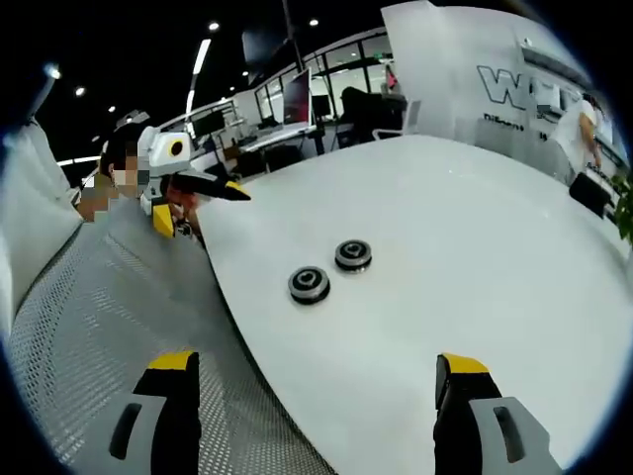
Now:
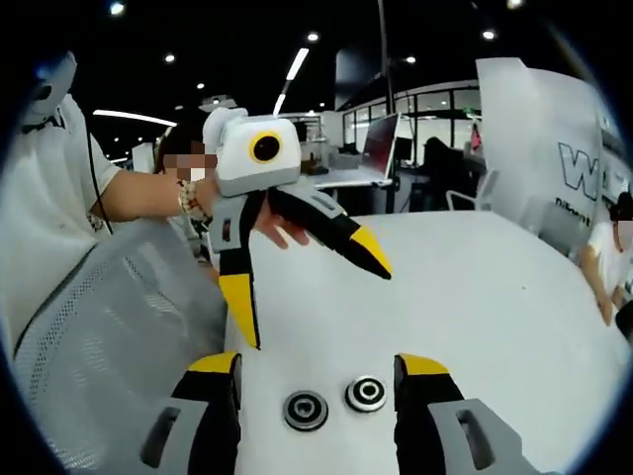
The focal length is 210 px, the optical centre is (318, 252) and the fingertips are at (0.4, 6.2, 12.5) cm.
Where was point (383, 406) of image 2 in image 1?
[370, 261]
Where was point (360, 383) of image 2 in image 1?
[344, 246]
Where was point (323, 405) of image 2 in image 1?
[322, 272]
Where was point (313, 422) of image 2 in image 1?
[318, 287]
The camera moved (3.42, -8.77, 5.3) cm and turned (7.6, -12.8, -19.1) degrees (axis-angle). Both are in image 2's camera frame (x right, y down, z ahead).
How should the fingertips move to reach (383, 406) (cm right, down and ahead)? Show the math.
Same point in image 1: (370, 261)
Lens distortion: too large to triangulate
Depth ≈ 16.1 cm
Right of the camera ≈ 6.4 cm
Down from the camera ≈ 15.3 cm
Offset = (right, down, depth) - fingertips = (6.4, 15.3, 16.1) - (0.4, 6.2, 12.5) = (6.0, 9.1, 3.6) cm
Would the fingertips close on that exact spot? no
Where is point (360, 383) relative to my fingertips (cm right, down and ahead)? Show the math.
Same point in image 1: (344, 246)
Lens distortion: too large to triangulate
Depth ≈ 17.9 cm
Right of the camera ≈ 4.2 cm
Down from the camera ≈ 13.1 cm
Offset = (right, down, depth) - fingertips = (4.2, 13.1, 17.9) - (0.4, 6.2, 12.5) = (3.8, 6.9, 5.4) cm
Would the fingertips close on that exact spot? no
